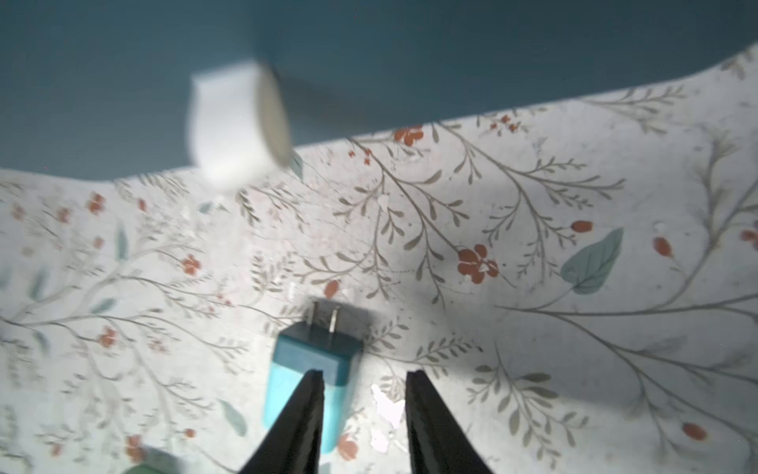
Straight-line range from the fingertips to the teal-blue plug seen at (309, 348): 4.4 centimetres.
